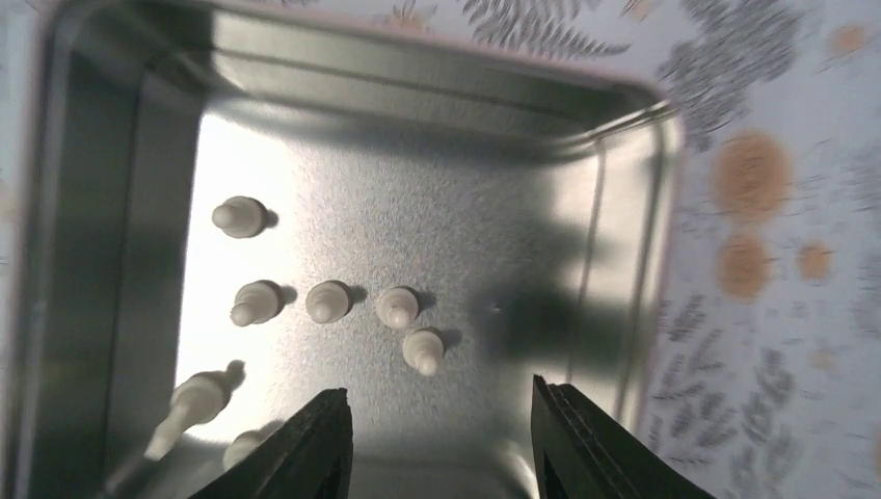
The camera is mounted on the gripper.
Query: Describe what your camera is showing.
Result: My black gripper fingers are over a shiny metal tray holding several small pale pieces with narrow tips, set on a white surface printed with grey leaves and orange spots.
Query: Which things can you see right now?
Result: I can see a metal tray, several small pale plug-like pieces, two black gripper fingers and a patterned surface.
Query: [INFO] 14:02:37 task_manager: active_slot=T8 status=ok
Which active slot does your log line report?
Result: The log line reports the active slot as T8.
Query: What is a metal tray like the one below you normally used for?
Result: Holding or carrying things, or baking.
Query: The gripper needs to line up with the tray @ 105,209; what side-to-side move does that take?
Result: From here, 119 millimeters left.
